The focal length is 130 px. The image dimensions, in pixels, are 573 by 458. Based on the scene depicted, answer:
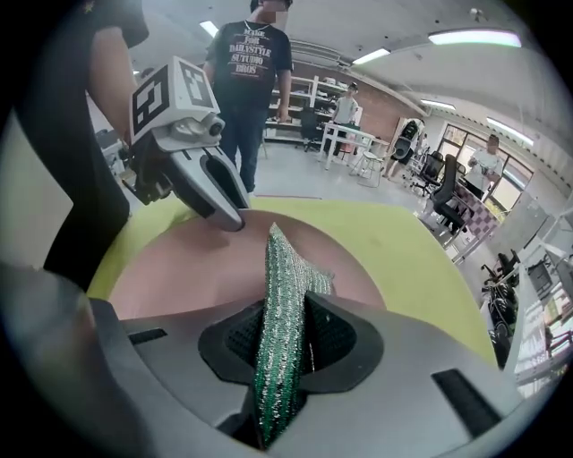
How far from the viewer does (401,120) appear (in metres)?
3.284

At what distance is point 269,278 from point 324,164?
298.7 cm

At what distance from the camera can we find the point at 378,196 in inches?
78.92

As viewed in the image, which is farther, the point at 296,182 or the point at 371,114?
the point at 371,114

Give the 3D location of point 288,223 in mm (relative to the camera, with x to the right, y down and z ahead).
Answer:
(-5, -5, 163)

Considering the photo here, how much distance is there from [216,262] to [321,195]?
1.783m

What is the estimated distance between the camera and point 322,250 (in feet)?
0.491

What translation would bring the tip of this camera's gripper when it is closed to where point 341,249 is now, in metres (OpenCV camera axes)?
(0.060, -0.029, 0.035)

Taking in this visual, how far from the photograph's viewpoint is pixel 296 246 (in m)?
0.160

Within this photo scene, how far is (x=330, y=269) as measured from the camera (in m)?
0.139

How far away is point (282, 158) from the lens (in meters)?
2.612

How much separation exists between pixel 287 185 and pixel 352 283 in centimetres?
187.8

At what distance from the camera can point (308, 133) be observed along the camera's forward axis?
10.755ft

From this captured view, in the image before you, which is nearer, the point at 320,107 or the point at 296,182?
the point at 296,182

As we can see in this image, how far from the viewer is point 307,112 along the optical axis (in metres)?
2.922

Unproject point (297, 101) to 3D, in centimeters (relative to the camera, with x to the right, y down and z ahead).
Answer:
(12.1, -337.5, 283.6)

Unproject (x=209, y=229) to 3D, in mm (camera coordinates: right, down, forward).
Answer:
(-102, 2, 149)

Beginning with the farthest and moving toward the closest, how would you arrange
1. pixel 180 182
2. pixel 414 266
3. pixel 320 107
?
pixel 320 107
pixel 414 266
pixel 180 182

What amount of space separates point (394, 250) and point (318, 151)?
368.4 cm

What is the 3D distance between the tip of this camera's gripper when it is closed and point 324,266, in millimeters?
56

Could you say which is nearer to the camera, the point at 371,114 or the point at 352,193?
the point at 352,193

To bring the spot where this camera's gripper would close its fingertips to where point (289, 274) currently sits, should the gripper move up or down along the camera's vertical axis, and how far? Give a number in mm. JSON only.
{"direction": "up", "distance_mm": 21}

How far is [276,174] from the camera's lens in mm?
2082

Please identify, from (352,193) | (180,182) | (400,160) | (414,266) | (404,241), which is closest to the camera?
(180,182)

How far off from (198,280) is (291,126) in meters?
4.222

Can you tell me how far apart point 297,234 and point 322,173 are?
2.422 m

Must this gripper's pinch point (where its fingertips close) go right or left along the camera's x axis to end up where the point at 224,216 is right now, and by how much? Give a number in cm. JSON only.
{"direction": "left", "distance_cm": 6.6}
